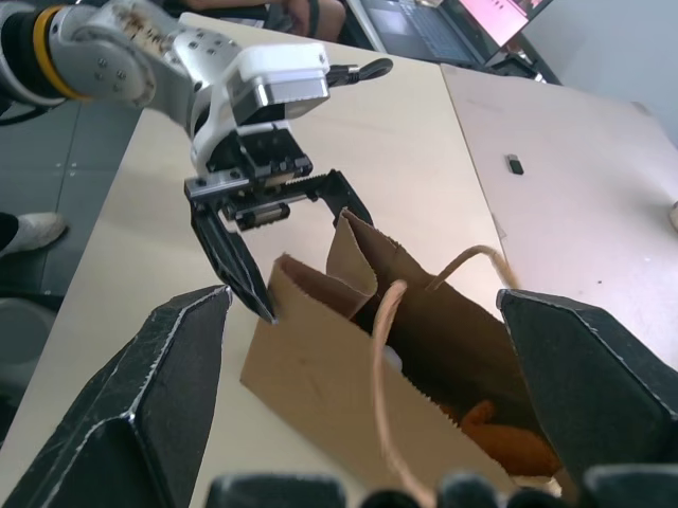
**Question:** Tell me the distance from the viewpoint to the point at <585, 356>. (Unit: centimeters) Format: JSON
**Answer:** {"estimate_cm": 7.2}

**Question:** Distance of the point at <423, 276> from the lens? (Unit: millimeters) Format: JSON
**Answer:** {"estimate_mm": 217}

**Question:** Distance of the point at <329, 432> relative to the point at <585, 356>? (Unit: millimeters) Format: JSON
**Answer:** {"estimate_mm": 208}

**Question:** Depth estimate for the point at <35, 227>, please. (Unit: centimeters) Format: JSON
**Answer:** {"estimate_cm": 100.1}

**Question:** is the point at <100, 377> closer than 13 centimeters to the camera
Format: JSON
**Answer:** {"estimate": true}

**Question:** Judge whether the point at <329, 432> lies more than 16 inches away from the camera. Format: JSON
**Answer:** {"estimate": false}

